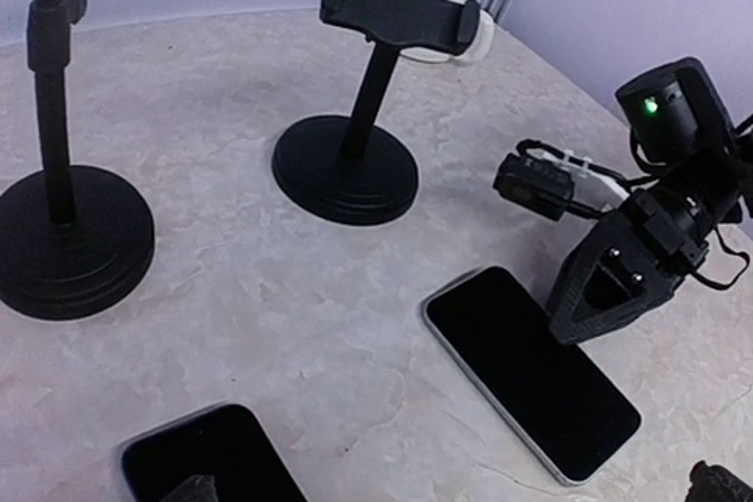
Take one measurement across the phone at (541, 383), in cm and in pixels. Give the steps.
Real size ≈ 15.0 cm
Opposite edges: (449, 285), (609, 456)
Size in the image = √((609 − 449)² + (456 − 285)²) = 234 px
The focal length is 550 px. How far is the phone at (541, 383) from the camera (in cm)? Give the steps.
Depth = focal length × real size / size in the image = 550 × 15.0 / 234 = 35.3 cm
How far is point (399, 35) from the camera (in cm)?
26.1
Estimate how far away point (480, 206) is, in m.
0.445
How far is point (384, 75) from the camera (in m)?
0.351
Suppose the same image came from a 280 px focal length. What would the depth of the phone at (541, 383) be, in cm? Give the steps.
Depth = focal length × real size / size in the image = 280 × 15.0 / 234 = 17.9 cm
